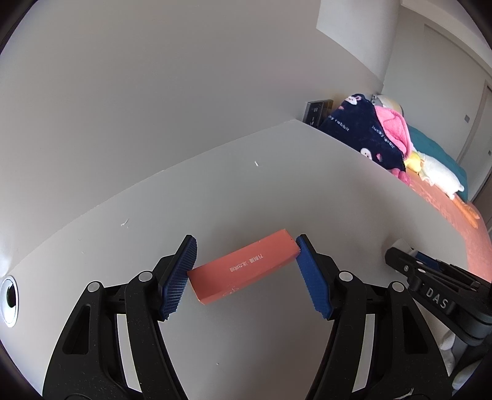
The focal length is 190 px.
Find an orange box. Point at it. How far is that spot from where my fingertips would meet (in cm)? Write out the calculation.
Where the fingertips would meet: at (246, 245), depth: about 13.1 cm
Orange box: at (246, 266), depth: about 9.8 cm
Forward = object depth - fingertip depth = 9.8 - 13.1 = -3.3 cm
Right of the fingertips: about 0.0 cm
Down from the fingertips: about 0.4 cm
Straight-line distance = sqrt(forward^2 + right^2 + down^2) = sqrt((-3.3)^2 + 0.0^2 + 0.4^2) = 3.3 cm
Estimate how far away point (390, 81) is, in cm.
165.1
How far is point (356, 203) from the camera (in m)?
0.215
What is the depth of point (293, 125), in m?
0.362
